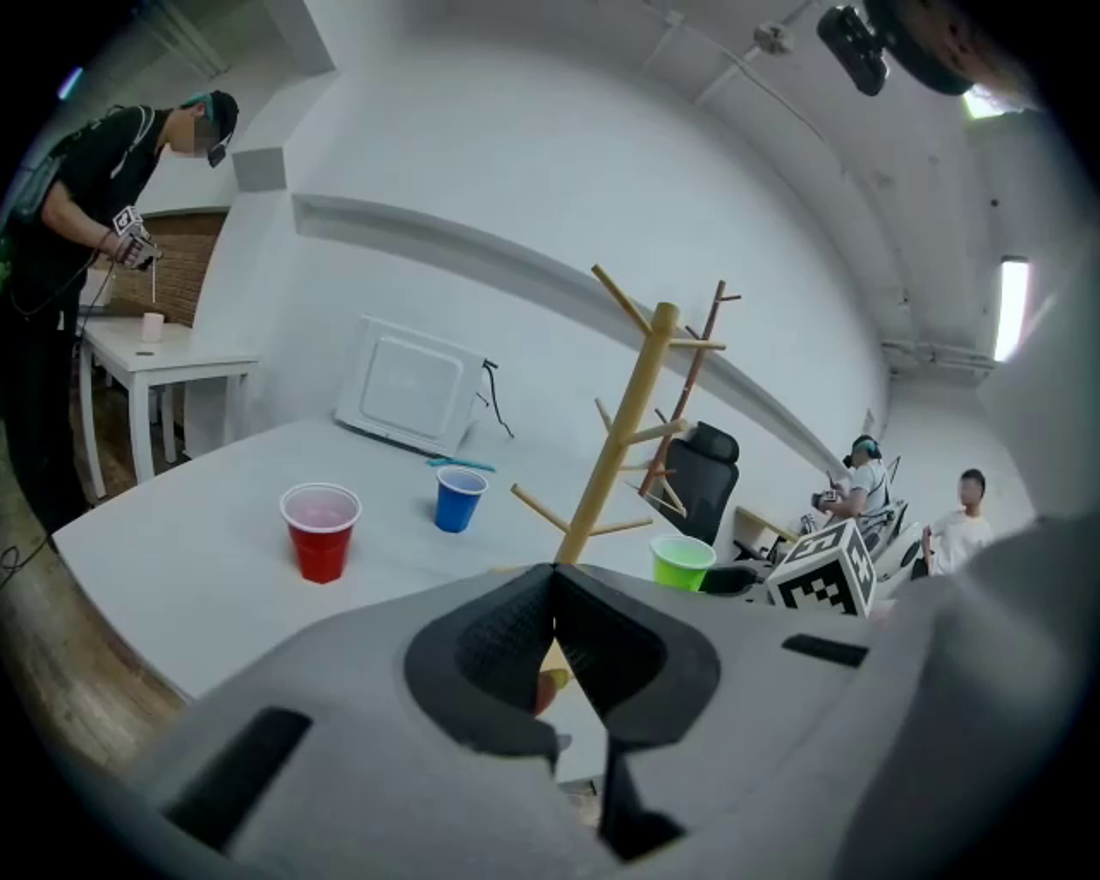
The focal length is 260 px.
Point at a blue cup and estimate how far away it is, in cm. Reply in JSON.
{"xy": [456, 501], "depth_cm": 33.2}
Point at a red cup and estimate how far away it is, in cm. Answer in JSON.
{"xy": [320, 530], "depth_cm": 16.1}
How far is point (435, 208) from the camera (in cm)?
77.4
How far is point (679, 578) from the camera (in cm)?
23.7
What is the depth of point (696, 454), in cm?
134.0
